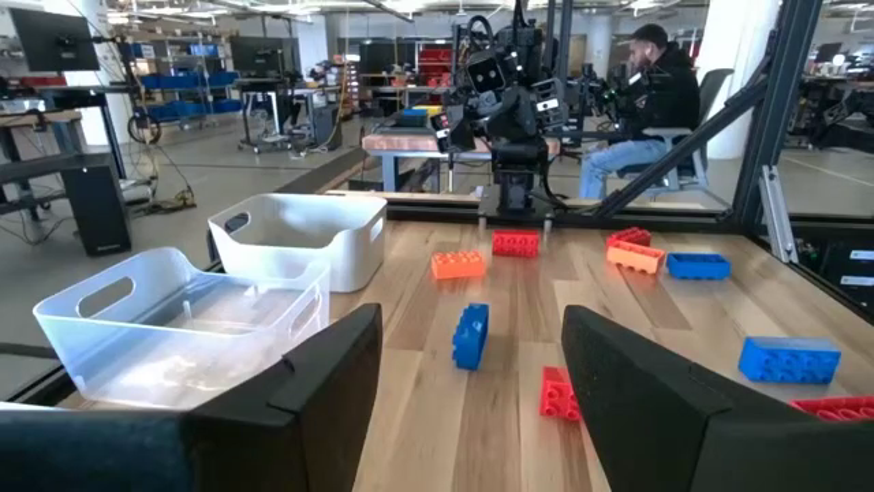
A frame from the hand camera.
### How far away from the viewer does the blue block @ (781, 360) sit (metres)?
0.354

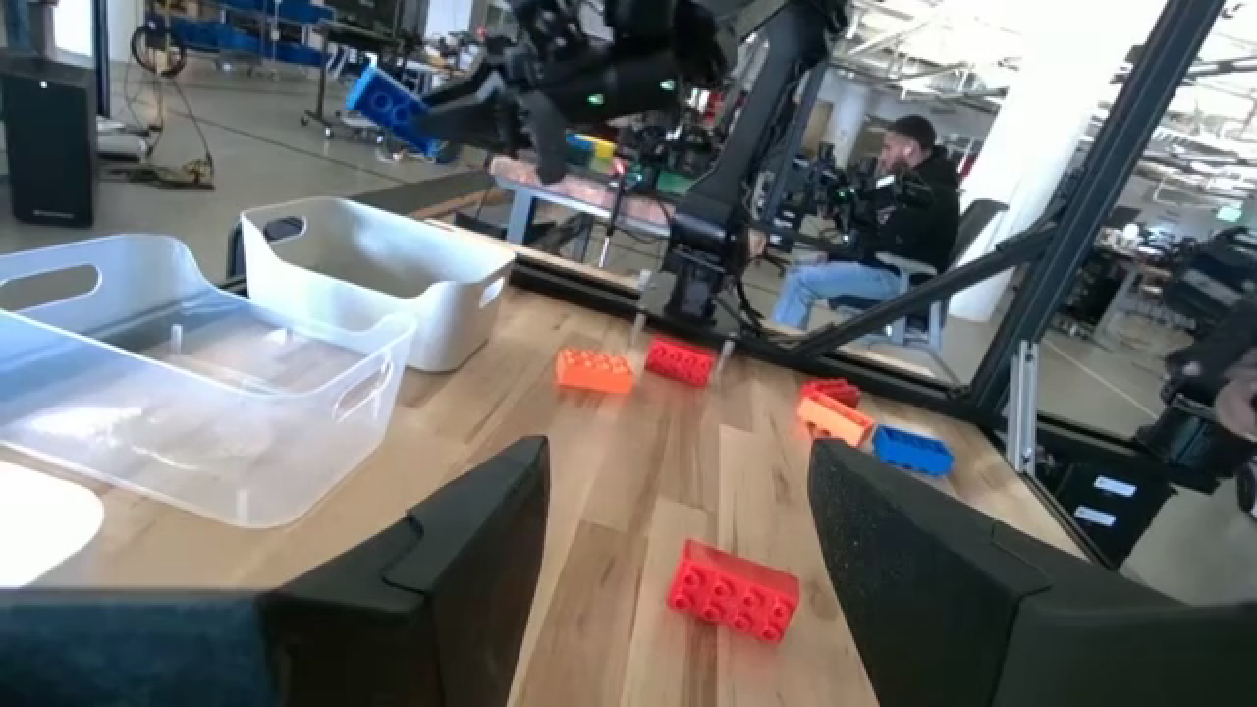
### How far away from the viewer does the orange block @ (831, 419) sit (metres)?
0.591

